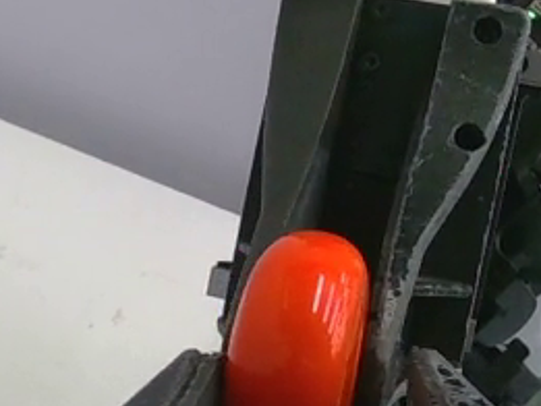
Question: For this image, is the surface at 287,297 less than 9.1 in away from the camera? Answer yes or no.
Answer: yes

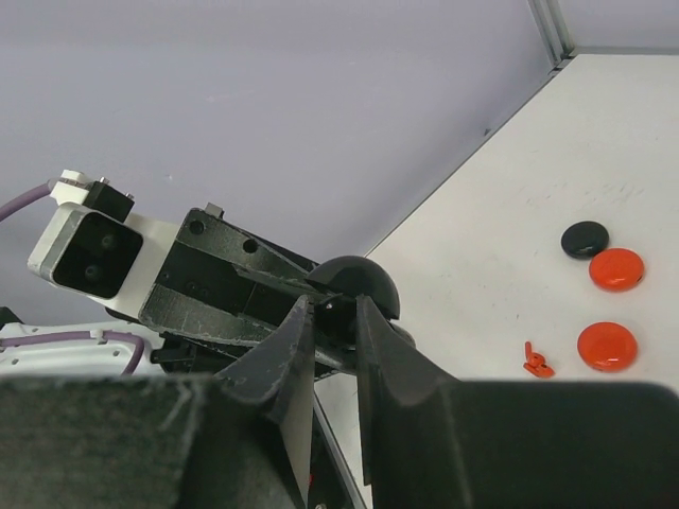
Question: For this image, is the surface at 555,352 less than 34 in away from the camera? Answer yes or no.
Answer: yes

